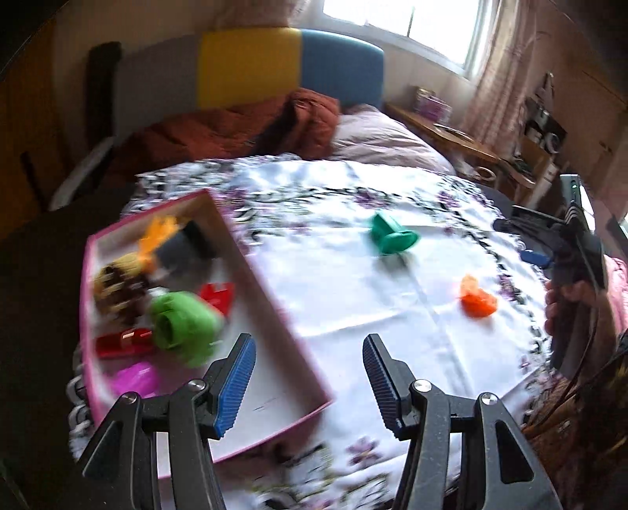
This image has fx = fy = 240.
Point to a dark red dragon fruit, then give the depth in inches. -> I don't see a dark red dragon fruit.
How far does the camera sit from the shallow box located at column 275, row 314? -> Approximately 8.0 in.
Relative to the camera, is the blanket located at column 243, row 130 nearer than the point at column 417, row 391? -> no
